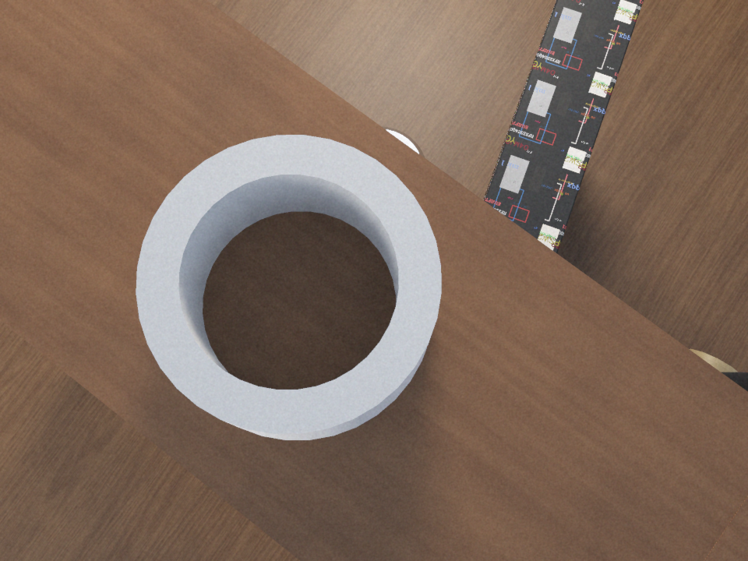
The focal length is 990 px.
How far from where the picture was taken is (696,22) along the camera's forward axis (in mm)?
951

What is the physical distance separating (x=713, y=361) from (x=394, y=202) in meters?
0.493

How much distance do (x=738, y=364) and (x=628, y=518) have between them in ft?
1.842

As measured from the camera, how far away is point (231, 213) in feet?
1.211

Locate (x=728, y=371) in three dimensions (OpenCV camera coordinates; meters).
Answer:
(0.271, 0.069, 0.759)

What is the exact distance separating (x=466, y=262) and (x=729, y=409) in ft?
0.378

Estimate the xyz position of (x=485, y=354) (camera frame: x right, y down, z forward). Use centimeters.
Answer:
(4.3, 2.9, 38.5)

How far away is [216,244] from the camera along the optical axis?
1.256 feet

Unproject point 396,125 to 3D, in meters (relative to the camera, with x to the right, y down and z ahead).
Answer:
(0.022, -0.145, 0.931)

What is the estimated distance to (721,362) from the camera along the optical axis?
29.94 inches

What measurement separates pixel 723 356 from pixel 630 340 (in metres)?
0.545

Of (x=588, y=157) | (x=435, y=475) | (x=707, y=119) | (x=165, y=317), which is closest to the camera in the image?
(x=165, y=317)

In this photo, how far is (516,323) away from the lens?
388 millimetres

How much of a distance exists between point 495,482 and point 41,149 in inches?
8.82

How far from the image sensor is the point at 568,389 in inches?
15.06

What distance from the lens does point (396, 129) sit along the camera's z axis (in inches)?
35.32

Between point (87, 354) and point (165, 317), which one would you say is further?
point (87, 354)

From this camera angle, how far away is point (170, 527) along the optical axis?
0.857 m

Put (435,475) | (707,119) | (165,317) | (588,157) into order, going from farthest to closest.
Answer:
(707,119), (588,157), (435,475), (165,317)

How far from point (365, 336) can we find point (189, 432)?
77 mm

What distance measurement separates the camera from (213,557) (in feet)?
2.796

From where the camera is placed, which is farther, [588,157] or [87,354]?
[588,157]
